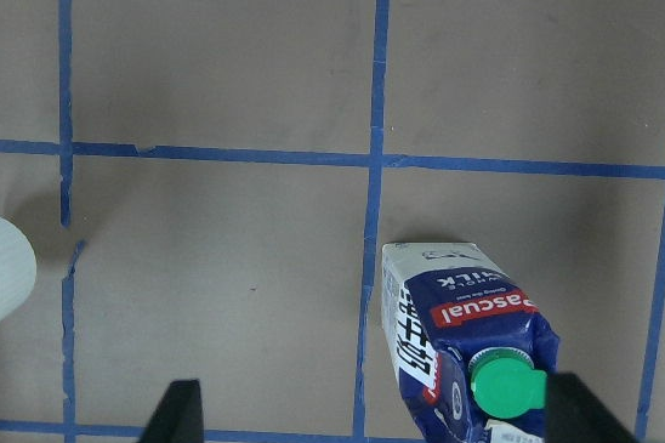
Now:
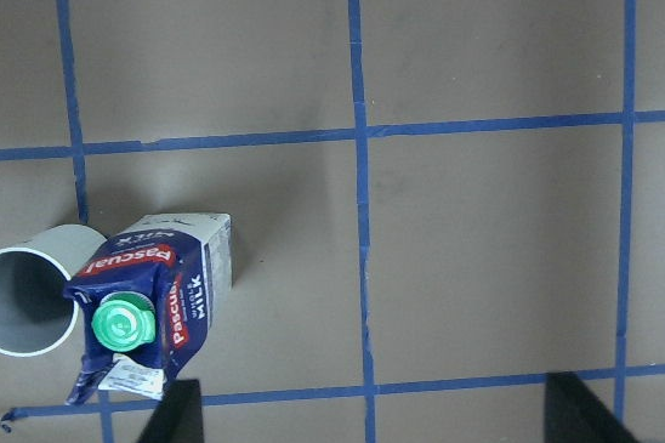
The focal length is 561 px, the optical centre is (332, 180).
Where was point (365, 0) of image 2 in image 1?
[395, 16]
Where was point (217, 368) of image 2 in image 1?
hidden
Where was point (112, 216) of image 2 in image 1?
[97, 225]
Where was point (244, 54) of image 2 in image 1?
[257, 62]
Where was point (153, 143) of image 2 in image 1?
[148, 150]
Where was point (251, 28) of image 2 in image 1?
[267, 35]
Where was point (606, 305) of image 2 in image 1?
[628, 377]
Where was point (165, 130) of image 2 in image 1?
[163, 137]
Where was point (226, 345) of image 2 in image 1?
[205, 376]
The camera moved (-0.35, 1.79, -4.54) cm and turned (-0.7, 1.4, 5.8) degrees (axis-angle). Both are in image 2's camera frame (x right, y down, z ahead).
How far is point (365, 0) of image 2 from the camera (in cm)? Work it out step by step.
Same point in image 1: (395, 16)
Lens distortion: small
Corrected for the turn = (395, 16) rotated by (0.7, -1.4, -5.8) degrees = (364, 4)
Disparity in y = 4 - 0 = 4 px, too small to triangulate
Depth: about 47.5 cm
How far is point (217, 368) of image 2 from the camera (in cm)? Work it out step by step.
Same point in image 1: hidden, so can't triangulate
Depth: about 51.7 cm
